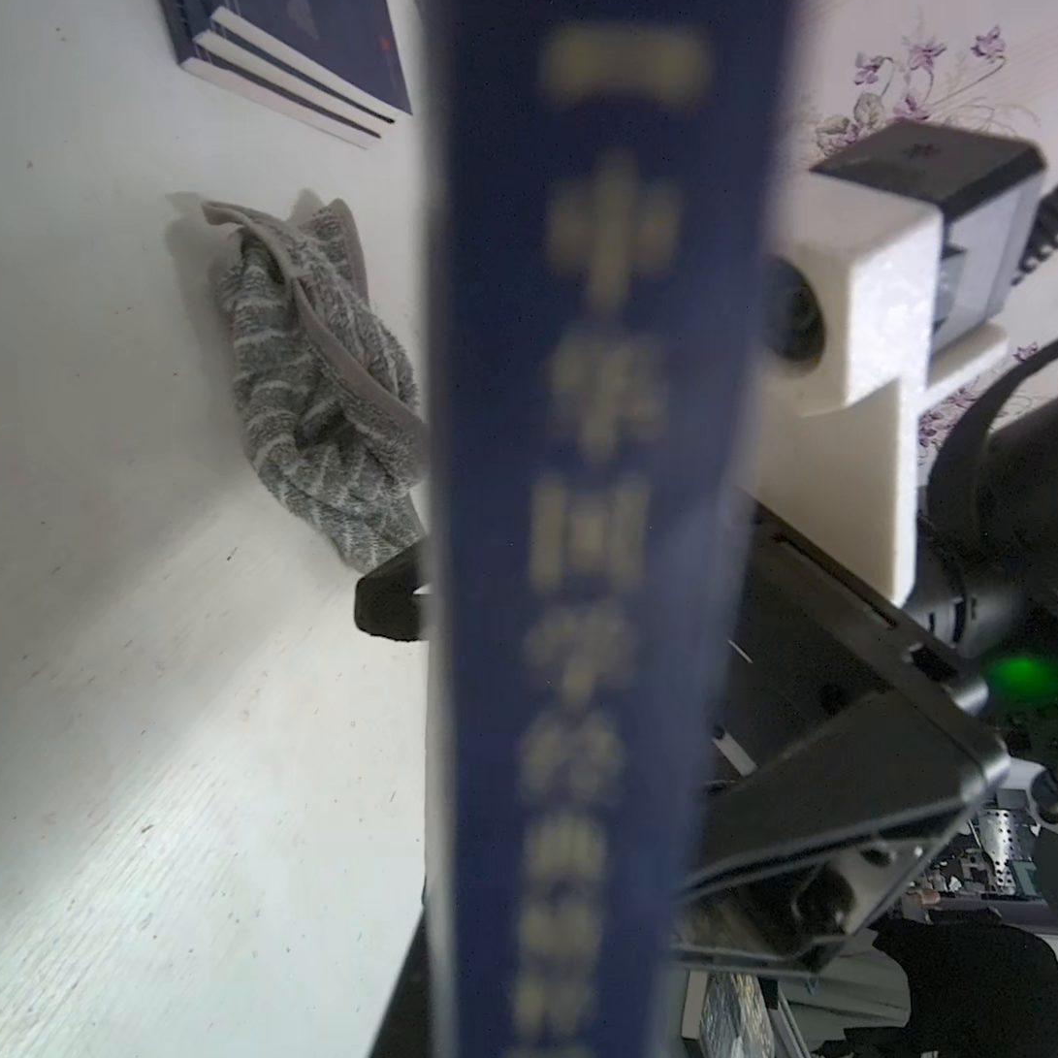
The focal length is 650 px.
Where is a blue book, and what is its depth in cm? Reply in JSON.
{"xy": [180, 3], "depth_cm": 28.2}
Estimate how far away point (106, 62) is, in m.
0.26
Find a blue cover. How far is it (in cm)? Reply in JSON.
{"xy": [310, 3], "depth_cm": 32.9}
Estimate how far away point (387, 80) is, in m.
0.37
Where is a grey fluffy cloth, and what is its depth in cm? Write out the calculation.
Location: (336, 439)
Endpoints: (233, 398), (409, 361)
Size in the image = √((409 − 233)² + (398 − 361)²) = 180 px
Actual size ≈ 7.6 cm
Depth = focal length × actual size ÷ size in the image = 650 × 7.6 ÷ 180 = 27.4 cm
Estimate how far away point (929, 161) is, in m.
0.12
